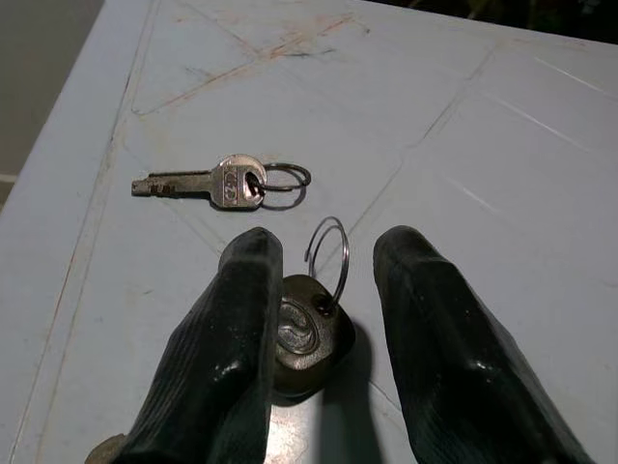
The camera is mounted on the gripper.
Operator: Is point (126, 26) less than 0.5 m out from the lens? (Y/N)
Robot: Y
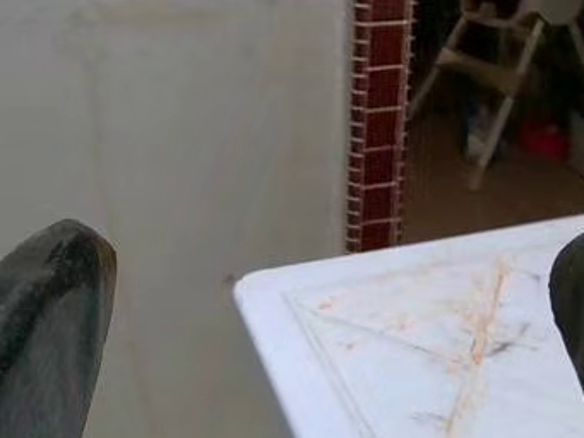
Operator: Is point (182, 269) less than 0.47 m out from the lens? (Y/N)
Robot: N
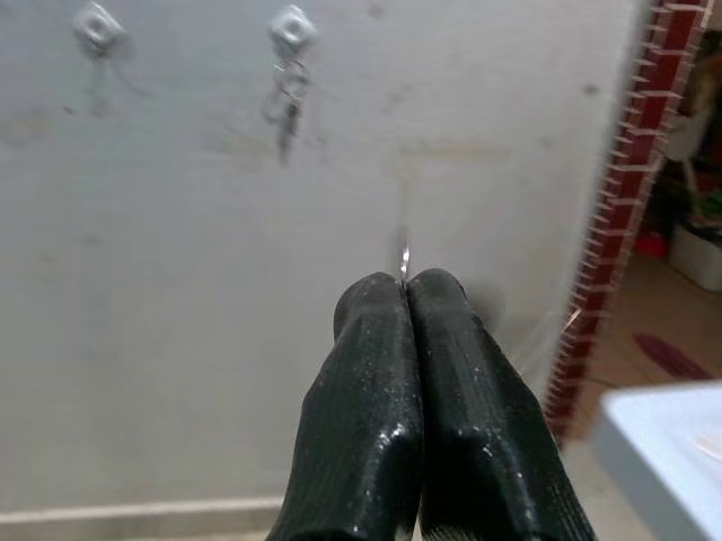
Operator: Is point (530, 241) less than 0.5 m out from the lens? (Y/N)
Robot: N
